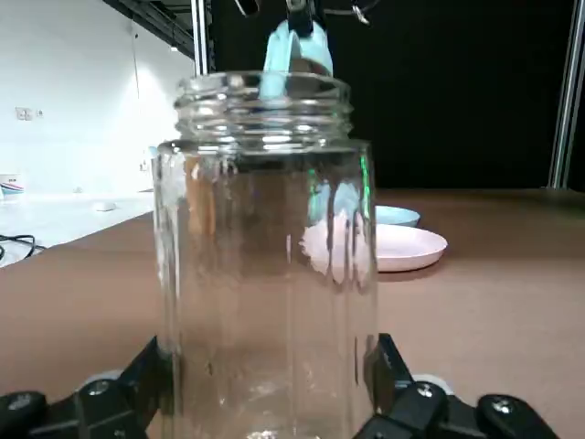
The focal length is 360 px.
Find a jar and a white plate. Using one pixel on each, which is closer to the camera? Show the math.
Jar: at (265, 223), depth ≈ 10.4 cm
White plate: at (403, 247), depth ≈ 49.6 cm
Compare the depths: 10.4 < 49.6
Closer: jar
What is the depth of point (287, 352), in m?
0.109
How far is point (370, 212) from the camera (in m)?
0.117
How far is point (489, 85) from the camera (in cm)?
109.8
